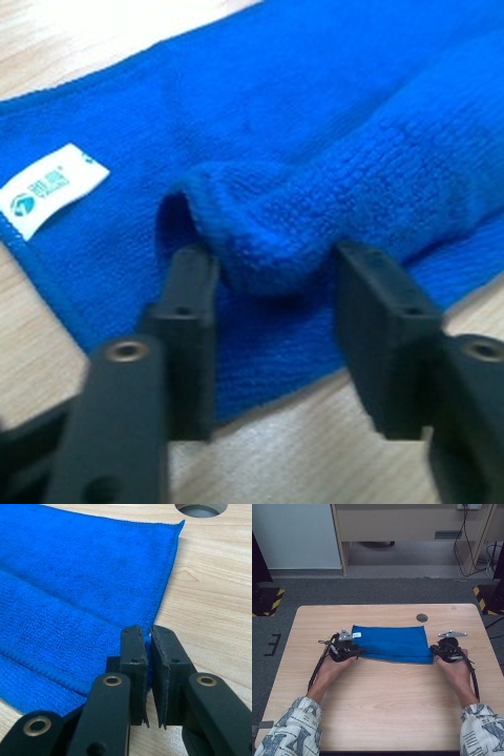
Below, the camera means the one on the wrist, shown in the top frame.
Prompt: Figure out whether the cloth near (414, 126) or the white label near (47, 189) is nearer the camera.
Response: the cloth

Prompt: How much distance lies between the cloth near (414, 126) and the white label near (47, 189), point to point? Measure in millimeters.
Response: 115 millimeters

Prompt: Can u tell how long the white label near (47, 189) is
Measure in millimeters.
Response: 35 millimeters

